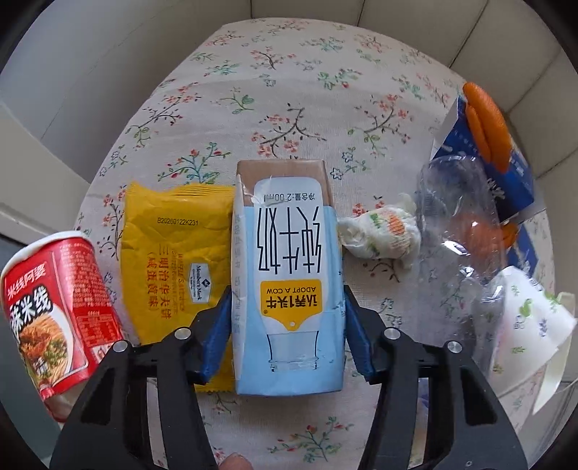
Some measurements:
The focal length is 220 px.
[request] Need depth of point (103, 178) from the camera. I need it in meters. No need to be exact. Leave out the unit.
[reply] 0.14
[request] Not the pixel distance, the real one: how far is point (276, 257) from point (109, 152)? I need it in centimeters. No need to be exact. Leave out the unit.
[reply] 19
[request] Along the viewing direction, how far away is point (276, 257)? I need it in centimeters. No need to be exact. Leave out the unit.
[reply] 10
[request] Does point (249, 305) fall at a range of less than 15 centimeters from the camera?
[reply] Yes.
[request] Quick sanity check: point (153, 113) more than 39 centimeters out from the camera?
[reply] No.
